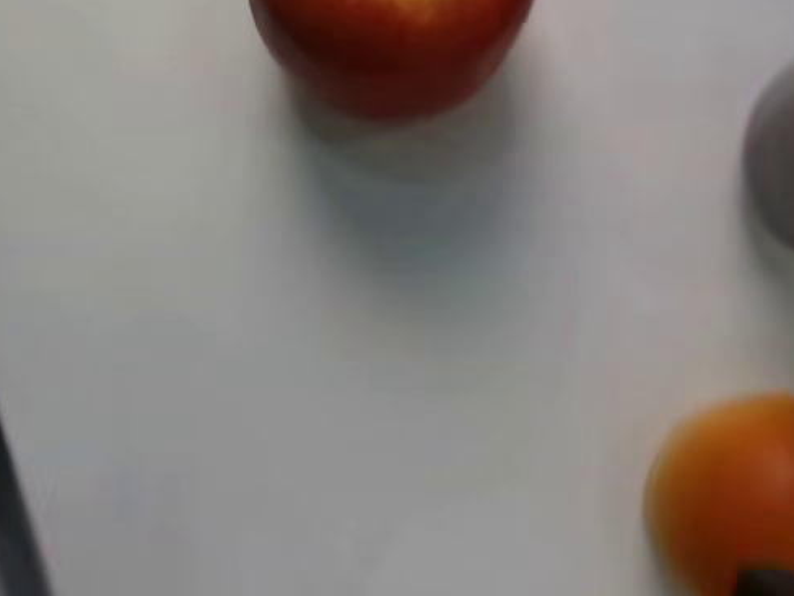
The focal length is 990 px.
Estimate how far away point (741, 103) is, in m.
0.305
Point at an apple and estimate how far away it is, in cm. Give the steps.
Position in the image: (394, 33)
Edges: (261, 32), (516, 32)
Size in the image = 516 - 261 = 255 px
Physical size ~ 6.4 cm
Depth = focal length * physical size / size in the image = 990 * 6.4 / 255 = 24.8 cm
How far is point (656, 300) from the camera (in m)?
0.316
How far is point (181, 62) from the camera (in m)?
0.309
